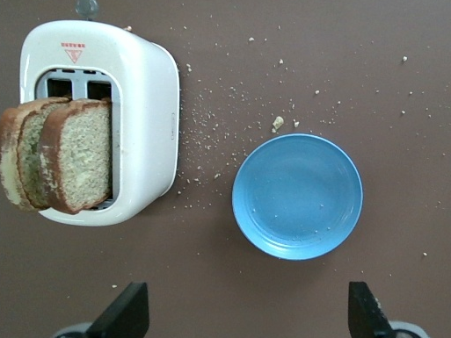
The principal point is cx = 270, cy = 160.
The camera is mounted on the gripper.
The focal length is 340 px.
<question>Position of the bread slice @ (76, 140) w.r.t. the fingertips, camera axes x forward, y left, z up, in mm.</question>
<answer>(146, 169, 81)</answer>
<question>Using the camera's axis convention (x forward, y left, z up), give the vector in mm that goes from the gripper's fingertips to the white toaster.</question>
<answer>(180, 173, 165)</answer>
